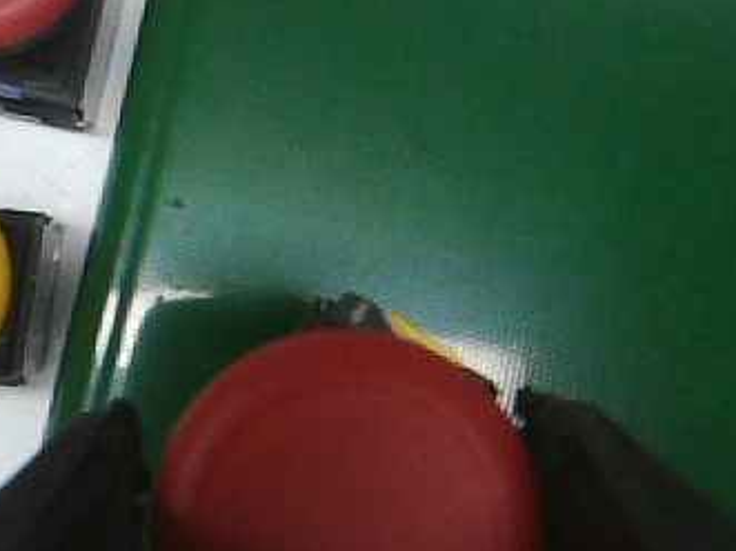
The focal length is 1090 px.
The point at x=621, y=305 lies at roughly 19 centimeters from the camera.
The depth of the point at x=565, y=87 is 19 centimeters.
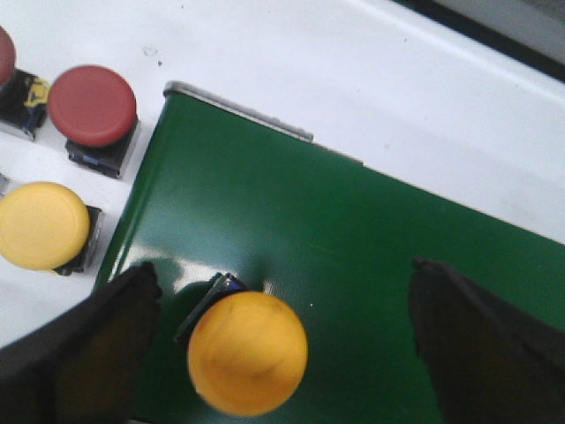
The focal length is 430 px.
The point at x=54, y=109 lies at roughly 20 centimeters from the camera.
The depth of the point at x=92, y=405 is 8 centimeters.
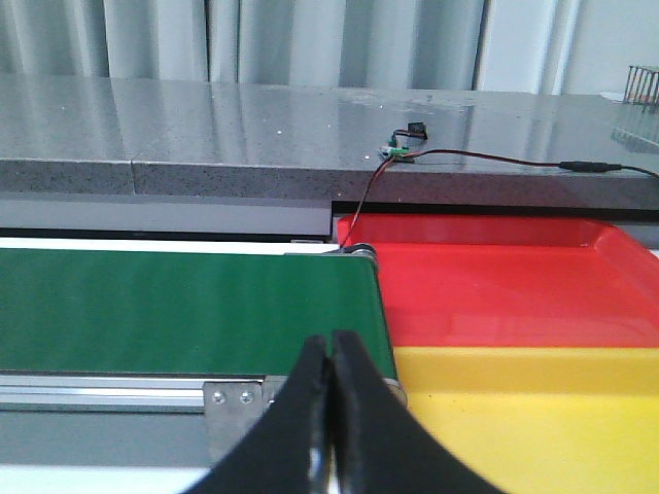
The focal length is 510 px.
The point at x=224, y=198 lies at roughly 58 centimeters from the camera.
The depth of the point at x=196, y=66 is 118 centimeters.
